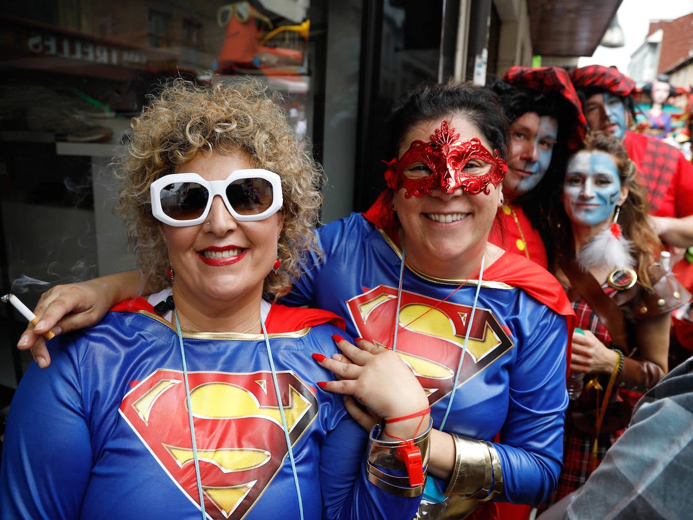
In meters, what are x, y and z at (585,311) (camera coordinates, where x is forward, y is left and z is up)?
(2.30, -1.08, -0.23)

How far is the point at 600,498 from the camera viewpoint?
741 millimetres

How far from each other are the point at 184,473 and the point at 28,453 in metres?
0.35

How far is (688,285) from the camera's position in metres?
4.42

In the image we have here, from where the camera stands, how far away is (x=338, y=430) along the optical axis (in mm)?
1467

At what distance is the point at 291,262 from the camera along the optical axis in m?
1.71

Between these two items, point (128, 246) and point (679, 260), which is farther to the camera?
point (679, 260)

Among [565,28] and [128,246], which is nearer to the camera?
[128,246]

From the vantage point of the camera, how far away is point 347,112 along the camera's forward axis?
3.84 m

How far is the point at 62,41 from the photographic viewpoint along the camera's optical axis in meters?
2.44

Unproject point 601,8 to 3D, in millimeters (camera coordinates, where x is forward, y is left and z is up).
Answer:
(7131, -3568, 3515)

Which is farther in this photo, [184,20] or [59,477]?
[184,20]

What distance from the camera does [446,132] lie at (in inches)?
65.9

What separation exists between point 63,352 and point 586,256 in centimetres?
211

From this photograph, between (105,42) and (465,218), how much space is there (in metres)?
2.17

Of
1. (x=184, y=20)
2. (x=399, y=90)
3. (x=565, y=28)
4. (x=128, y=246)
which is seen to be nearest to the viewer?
(x=128, y=246)

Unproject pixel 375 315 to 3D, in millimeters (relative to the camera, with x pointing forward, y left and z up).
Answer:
(1752, -99, -191)

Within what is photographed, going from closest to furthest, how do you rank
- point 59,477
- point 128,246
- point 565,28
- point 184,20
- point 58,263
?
point 59,477 → point 128,246 → point 58,263 → point 184,20 → point 565,28

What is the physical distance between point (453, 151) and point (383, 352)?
0.67m

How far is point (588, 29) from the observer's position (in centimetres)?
929

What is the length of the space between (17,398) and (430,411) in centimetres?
112

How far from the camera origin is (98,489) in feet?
4.07

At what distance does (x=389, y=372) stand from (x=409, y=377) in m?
0.06
